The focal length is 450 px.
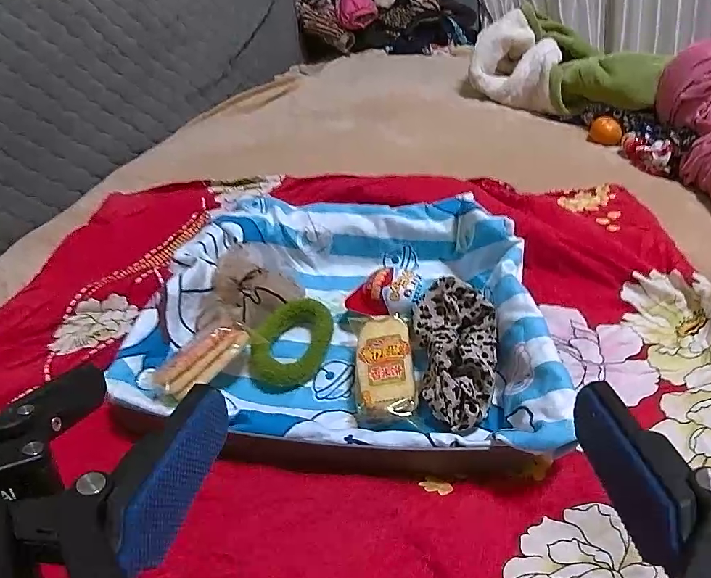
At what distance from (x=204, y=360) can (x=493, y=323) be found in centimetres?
21.7

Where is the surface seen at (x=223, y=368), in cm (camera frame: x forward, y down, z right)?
(32.3, 6.0, -10.0)

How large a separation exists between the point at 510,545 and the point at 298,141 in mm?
737

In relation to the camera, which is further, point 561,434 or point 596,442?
point 561,434

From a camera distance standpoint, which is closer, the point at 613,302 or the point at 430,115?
the point at 613,302

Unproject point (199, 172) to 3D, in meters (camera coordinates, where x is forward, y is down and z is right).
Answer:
(0.711, -0.193, -0.269)

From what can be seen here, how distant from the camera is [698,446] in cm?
23.0

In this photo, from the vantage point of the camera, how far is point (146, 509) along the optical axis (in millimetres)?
73

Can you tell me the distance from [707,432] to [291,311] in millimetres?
350

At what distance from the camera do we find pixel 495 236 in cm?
37.3

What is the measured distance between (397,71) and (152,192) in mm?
913

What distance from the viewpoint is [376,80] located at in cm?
115.5

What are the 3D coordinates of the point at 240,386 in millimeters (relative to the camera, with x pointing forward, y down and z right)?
(346, 79, -93)

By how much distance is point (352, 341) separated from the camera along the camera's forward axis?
1.217ft

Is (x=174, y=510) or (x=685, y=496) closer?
(x=685, y=496)

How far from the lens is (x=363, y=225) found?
17.09 inches

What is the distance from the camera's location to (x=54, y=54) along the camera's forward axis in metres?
0.65

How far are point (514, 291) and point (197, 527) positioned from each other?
0.28m

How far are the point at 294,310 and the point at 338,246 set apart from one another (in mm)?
92

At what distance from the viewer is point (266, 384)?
34.7 cm

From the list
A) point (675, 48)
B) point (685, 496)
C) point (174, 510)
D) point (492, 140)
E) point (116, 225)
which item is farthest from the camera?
point (675, 48)

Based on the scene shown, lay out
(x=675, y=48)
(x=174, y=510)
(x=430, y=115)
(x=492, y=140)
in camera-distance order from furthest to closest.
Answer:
(x=675, y=48)
(x=430, y=115)
(x=492, y=140)
(x=174, y=510)

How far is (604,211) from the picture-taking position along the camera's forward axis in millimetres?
477
